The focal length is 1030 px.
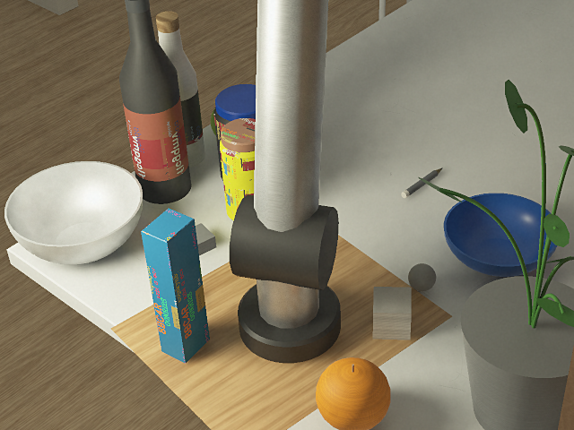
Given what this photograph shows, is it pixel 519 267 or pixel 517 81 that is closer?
pixel 519 267

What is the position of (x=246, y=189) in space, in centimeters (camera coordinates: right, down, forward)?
(-5.3, -3.3, 134.9)

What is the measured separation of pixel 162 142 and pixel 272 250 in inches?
13.07

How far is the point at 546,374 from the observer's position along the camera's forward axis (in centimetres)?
99.6

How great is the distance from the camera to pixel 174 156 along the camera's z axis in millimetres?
1399

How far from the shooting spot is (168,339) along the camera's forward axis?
1194 millimetres

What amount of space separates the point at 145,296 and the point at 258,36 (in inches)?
15.94

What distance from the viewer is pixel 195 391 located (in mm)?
1169

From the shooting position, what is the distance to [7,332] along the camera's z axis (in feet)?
8.482

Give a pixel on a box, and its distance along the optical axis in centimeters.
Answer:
[176, 284], 112.8 centimeters

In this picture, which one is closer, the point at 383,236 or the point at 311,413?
the point at 311,413

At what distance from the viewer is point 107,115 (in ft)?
10.947

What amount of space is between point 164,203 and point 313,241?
1.296 feet

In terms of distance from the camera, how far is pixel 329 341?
120.0 centimetres

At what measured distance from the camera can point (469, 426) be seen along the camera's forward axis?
1.114 m

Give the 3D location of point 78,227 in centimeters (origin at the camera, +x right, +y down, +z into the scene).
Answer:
(-28.3, 1.8, 140.0)

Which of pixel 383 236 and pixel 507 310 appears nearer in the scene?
pixel 507 310

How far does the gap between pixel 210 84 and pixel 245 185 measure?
2155 mm

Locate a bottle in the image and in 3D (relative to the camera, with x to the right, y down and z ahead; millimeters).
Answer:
(153,112), at (-173, -134, 1344)
